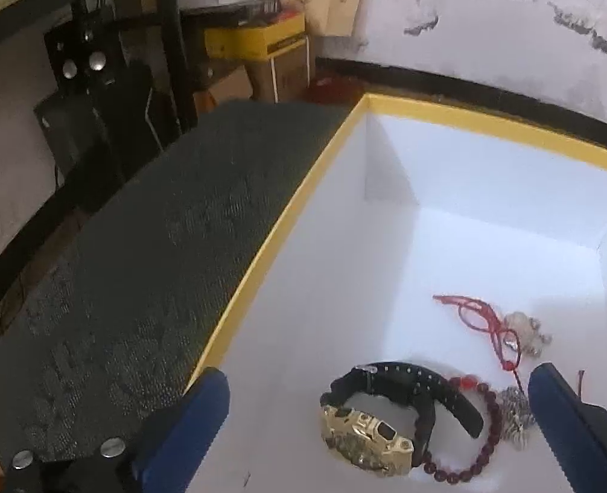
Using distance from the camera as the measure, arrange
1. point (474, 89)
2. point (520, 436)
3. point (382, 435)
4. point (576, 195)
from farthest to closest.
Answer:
1. point (474, 89)
2. point (576, 195)
3. point (520, 436)
4. point (382, 435)

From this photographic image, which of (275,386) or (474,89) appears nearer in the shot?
(275,386)

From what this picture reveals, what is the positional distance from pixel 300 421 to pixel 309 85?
142.4 centimetres

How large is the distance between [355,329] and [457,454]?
0.11 metres

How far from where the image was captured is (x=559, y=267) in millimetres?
263

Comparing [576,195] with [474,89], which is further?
[474,89]

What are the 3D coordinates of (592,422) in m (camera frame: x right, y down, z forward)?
(0.066, 0.042, 0.060)

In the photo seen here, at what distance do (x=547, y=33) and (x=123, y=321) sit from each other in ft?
5.18

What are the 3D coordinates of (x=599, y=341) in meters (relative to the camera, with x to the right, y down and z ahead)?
(0.225, 0.074, 0.212)

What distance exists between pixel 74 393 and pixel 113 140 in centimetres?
78.8

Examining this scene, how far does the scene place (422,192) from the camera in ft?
1.02

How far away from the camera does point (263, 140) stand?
439mm

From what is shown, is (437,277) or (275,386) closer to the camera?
(275,386)

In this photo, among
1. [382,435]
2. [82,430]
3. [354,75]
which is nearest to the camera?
[382,435]

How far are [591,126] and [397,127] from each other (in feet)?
4.91

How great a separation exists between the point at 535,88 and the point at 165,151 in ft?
4.76

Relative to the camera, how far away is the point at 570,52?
102.6 centimetres

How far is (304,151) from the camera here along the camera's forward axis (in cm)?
41.3

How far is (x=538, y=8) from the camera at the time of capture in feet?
3.21

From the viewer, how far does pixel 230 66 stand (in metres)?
1.13

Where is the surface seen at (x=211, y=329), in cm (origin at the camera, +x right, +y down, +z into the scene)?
(-7.0, 6.0, 26.8)

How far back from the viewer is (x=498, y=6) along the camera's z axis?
3.477 ft

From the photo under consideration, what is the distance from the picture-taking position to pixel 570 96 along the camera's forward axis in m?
1.14
